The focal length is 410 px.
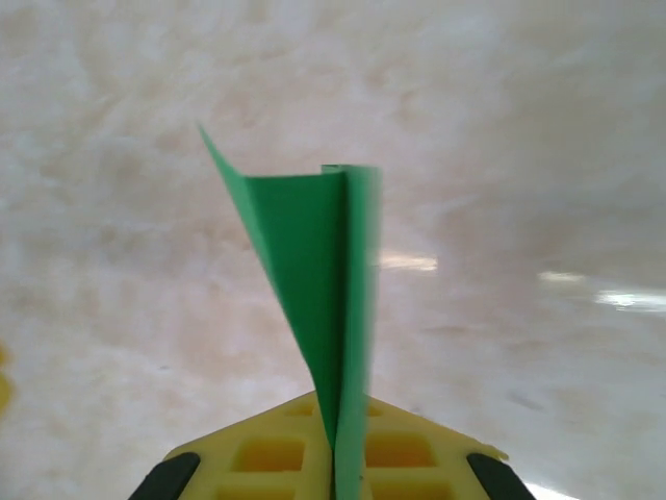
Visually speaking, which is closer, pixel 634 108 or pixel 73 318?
pixel 634 108

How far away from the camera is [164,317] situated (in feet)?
0.93

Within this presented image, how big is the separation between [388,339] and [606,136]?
0.14 metres

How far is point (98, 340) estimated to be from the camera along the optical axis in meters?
0.31

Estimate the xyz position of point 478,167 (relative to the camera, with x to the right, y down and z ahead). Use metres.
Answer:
(0.074, -0.044, 0.207)

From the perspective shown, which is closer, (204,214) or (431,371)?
(431,371)

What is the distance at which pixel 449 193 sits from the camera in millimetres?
213

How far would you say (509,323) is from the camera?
201 mm

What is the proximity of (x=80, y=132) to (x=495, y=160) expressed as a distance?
0.30m

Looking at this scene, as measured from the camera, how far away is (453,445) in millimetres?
66

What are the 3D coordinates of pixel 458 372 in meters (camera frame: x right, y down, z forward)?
(0.064, 0.061, 0.210)

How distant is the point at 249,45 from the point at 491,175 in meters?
0.17

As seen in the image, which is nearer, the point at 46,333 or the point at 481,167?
the point at 481,167

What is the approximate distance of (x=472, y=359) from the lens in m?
0.21

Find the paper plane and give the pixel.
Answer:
(312,271)

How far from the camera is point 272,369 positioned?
25.1 cm

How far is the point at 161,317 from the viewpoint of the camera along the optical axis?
285 mm

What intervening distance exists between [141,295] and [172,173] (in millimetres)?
90
